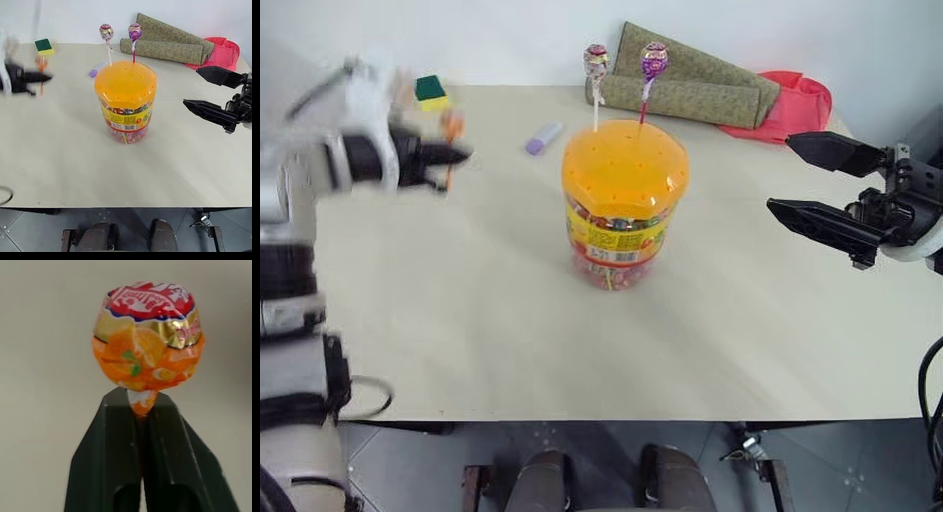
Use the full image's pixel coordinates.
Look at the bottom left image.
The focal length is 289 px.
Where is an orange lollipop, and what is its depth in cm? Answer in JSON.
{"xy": [147, 343], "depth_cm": 6.9}
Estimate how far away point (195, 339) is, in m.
0.073
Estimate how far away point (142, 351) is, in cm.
6.9
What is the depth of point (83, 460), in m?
0.064
